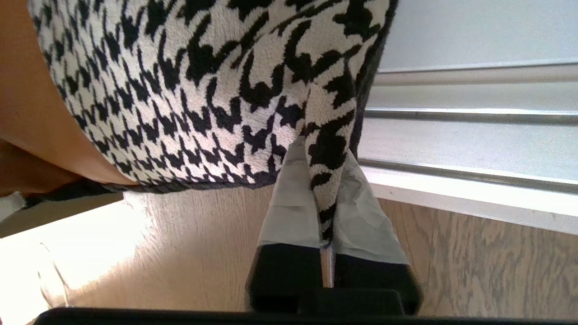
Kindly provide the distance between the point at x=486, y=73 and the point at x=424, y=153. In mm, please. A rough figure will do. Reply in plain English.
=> I'd say 63 millimetres.
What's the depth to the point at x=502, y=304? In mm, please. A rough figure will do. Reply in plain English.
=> The camera is 264 millimetres from the point at x=502, y=304.
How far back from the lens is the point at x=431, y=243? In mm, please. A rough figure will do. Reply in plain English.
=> Looks like 288 millimetres.
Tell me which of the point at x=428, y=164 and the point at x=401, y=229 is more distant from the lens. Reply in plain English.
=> The point at x=401, y=229, by depth.
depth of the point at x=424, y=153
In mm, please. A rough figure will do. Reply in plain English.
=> Somewhere near 209 millimetres.
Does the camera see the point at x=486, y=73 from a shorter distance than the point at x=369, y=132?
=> yes
